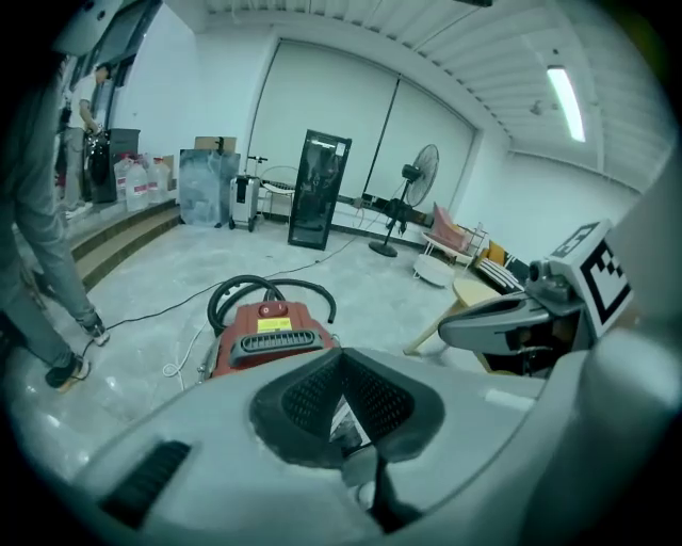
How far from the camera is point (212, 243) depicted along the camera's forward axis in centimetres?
123.1

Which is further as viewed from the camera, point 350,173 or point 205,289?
point 350,173

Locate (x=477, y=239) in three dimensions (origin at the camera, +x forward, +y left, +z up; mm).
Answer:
(2816, -2940, 627)

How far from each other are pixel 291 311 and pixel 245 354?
0.464ft

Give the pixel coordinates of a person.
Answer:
[44, 214]

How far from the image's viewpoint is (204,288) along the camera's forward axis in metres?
0.800

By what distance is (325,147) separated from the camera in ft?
3.849

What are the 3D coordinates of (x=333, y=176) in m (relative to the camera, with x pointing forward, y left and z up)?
(1.312, 0.070, 0.817)

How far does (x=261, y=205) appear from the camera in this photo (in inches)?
77.88

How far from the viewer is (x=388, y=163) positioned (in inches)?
88.08

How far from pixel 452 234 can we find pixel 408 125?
1.861m

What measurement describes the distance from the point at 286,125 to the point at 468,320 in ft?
8.793

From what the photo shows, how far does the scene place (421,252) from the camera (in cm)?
272.0

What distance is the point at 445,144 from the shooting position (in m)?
2.130

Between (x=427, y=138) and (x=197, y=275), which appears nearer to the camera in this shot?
(x=197, y=275)

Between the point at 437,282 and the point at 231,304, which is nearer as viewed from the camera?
the point at 231,304

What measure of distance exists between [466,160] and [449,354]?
3516 millimetres

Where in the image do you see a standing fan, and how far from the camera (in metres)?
[420, 176], 1.704 metres

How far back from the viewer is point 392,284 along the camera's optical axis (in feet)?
4.751
